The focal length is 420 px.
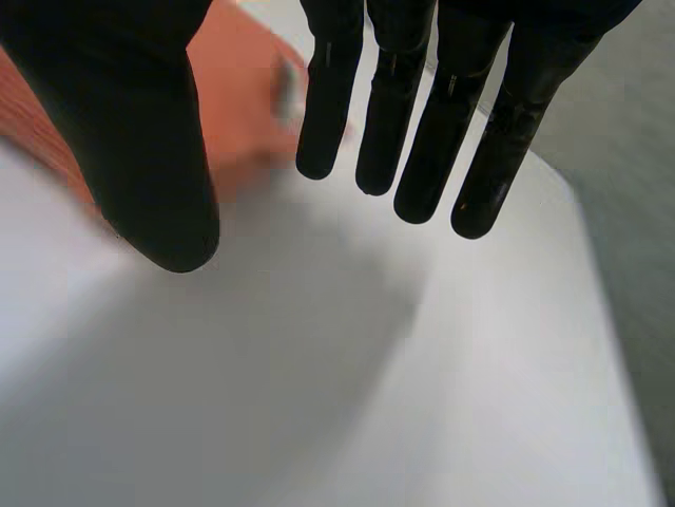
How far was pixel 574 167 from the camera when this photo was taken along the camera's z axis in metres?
0.586

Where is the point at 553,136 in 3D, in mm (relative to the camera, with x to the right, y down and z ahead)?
(309, -159, 581)

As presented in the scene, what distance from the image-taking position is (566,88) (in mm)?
547

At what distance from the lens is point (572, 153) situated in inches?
22.83

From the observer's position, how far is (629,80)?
51.3cm

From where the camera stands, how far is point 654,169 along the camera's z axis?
53.9cm

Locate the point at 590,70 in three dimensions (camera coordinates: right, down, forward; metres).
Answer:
(0.328, -0.230, 0.526)

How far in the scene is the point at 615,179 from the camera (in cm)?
56.6

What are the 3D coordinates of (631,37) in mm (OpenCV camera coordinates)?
(356, -254, 493)

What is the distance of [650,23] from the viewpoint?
480 millimetres

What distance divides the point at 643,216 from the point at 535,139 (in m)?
0.181

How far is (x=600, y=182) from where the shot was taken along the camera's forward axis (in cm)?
57.7

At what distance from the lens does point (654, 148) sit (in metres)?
0.530
